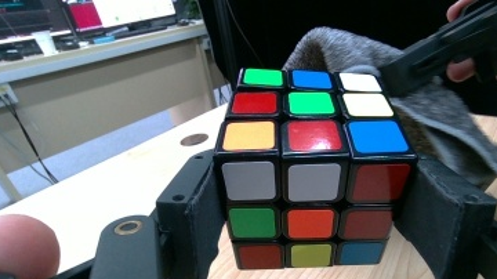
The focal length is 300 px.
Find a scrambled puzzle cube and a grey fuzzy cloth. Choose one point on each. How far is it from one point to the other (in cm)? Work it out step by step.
Scrambled puzzle cube: pixel (316, 156), depth ≈ 8.4 cm
Grey fuzzy cloth: pixel (446, 136), depth ≈ 19.6 cm
Offset across the image ≈ 10.1 cm
Depth offset = 19.6 − 8.4 = 11.2 cm
Straight-line distance = √(offset across the image² + depth offset²) = √(10.1² + 11.2²) = 15.1 cm
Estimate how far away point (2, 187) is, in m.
1.271
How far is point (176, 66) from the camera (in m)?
1.735
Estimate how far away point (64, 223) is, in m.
0.346
